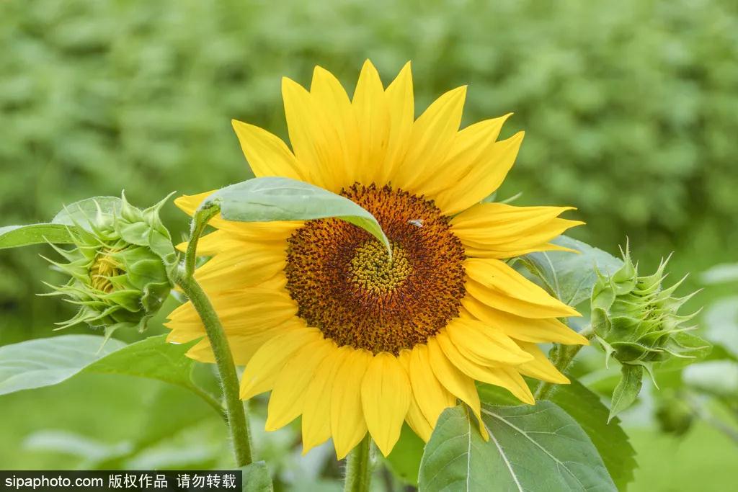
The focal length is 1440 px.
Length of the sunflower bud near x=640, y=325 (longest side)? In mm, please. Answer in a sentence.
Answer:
Judging from the image, the sunflower bud near x=640, y=325 is about 63 mm long.
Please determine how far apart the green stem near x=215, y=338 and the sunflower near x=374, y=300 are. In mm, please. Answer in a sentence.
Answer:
Going straight from the green stem near x=215, y=338 to the sunflower near x=374, y=300 covers 84 mm.
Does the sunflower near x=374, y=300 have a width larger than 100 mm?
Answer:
Yes
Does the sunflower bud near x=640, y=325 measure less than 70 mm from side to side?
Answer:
Yes
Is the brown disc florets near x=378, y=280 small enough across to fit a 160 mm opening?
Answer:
Yes
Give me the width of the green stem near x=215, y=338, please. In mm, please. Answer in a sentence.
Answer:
The true width of the green stem near x=215, y=338 is 7 mm.
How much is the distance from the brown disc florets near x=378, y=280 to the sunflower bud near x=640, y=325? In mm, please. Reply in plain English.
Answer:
Straight-line distance, the brown disc florets near x=378, y=280 to the sunflower bud near x=640, y=325: 122 mm.
